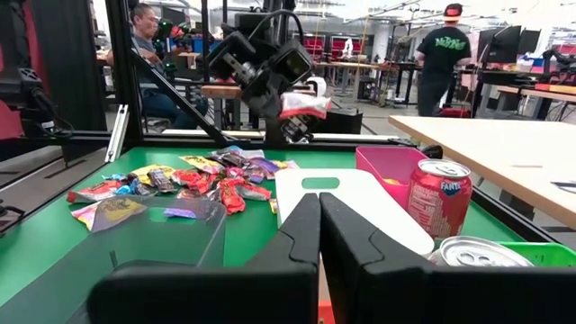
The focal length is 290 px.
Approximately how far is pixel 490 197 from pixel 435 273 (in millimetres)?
589

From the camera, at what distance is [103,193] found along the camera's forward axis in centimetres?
47.7

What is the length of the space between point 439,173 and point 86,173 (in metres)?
0.63

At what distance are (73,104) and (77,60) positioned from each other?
15.11 inches

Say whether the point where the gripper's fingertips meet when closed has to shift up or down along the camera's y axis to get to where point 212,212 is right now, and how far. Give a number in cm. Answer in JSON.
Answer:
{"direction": "down", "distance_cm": 3.7}

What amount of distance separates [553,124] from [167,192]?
141.4 centimetres

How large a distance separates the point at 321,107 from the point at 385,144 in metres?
0.44

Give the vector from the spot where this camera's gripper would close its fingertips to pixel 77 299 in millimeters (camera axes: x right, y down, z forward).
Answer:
(-208, 112, 166)

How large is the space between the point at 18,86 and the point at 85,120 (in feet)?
7.64

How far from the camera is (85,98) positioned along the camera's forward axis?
261.9 cm

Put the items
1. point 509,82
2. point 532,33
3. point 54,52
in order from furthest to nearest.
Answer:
point 532,33 > point 509,82 > point 54,52

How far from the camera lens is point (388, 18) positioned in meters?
4.41

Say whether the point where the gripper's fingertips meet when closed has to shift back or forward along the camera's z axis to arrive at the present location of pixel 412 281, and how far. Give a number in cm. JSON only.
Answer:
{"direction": "back", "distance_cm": 6.9}

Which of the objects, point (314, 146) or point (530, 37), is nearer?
point (314, 146)

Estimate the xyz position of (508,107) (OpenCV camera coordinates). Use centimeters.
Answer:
(260.6, -64.2, 340.3)

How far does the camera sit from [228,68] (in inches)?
15.89

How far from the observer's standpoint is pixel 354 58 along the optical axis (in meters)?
4.56

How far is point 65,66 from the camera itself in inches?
96.37

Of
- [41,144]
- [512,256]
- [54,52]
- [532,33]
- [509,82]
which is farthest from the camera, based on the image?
[532,33]

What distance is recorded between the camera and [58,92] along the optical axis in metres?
2.44

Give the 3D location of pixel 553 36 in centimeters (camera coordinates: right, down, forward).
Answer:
(353.4, -166.4, 384.7)

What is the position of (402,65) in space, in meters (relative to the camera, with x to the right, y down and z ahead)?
(1.766, -1.470, 4.416)

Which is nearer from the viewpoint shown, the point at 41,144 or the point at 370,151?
the point at 370,151

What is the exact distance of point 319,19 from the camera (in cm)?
445.1

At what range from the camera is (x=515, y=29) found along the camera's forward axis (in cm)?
334.8

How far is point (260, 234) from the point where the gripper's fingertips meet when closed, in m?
0.31

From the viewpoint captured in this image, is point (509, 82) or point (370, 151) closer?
point (370, 151)
